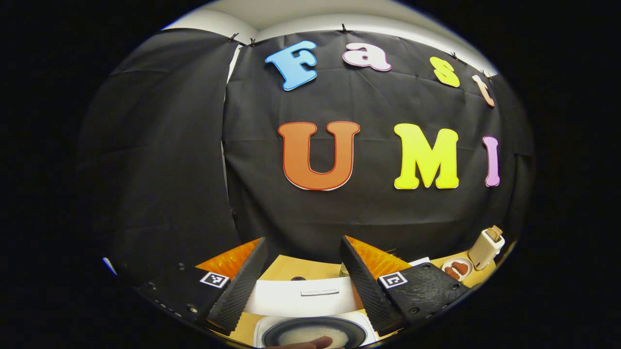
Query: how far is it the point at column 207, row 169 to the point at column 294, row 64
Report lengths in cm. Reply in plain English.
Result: The segment joining the point at column 207, row 169 and the point at column 294, row 64 has a length of 66.6 centimetres.
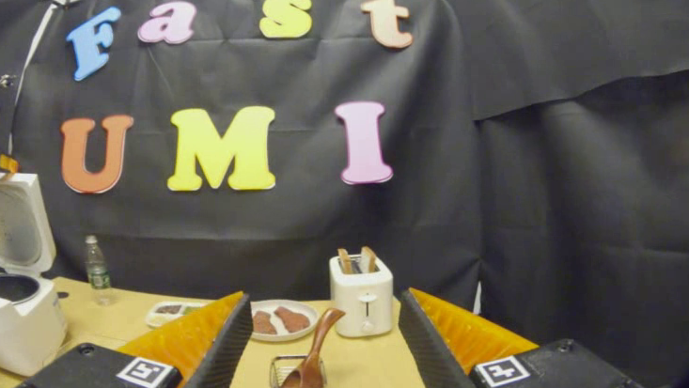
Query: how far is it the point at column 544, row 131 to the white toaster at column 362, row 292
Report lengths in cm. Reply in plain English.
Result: The segment joining the point at column 544, row 131 and the white toaster at column 362, row 292 has a length of 71.4 centimetres.
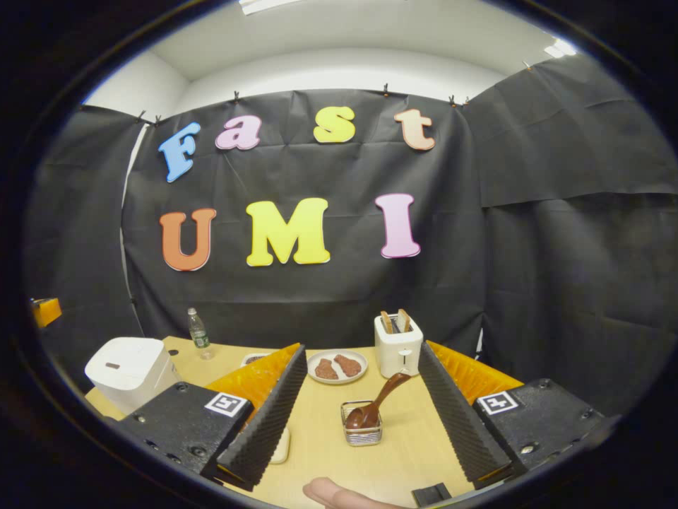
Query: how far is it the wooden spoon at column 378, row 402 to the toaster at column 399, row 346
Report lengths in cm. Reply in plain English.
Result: The segment joining the wooden spoon at column 378, row 402 and the toaster at column 399, row 346 has a length of 22.5 centimetres.
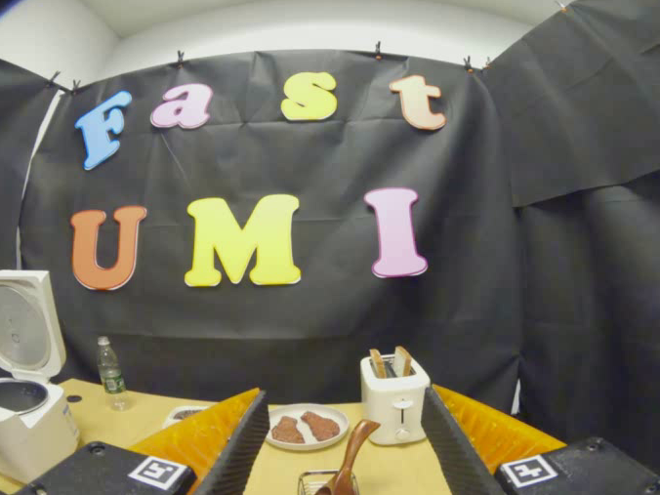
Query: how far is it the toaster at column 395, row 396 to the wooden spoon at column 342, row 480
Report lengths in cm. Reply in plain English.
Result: The segment joining the toaster at column 395, row 396 and the wooden spoon at column 342, row 480 has a length of 24.0 centimetres.
